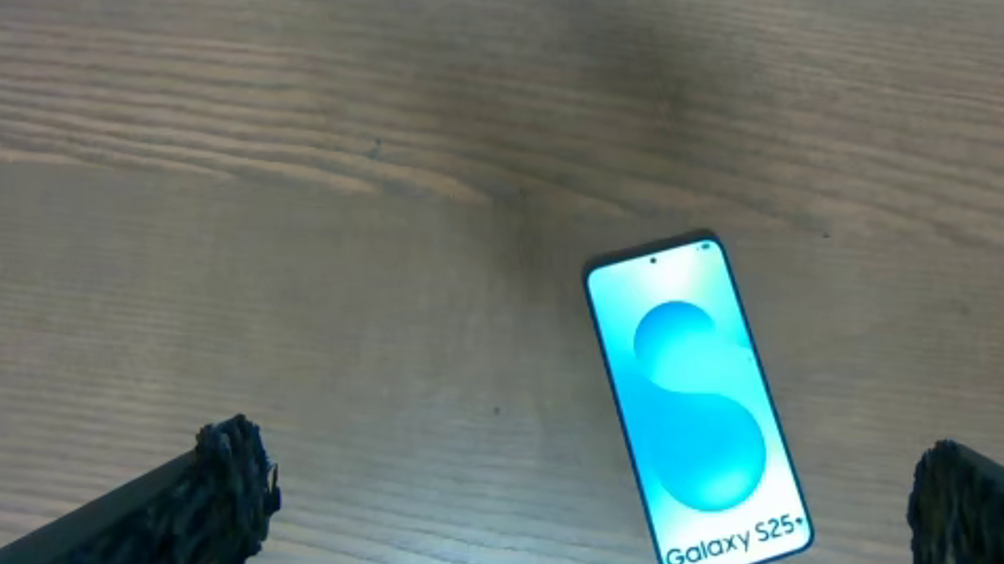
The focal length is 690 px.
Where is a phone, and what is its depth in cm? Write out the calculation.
Pixel: (727, 514)
Edges: (624, 426), (767, 383)
Apparent size = √((767 - 624)² + (426 - 383)²) = 149 px
True size ≈ 7.4 cm
Depth = focal length · true size / apparent size = 690 · 7.4 / 149 = 34.3 cm
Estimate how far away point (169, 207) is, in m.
0.35
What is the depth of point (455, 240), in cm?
35.8
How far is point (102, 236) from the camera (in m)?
0.35
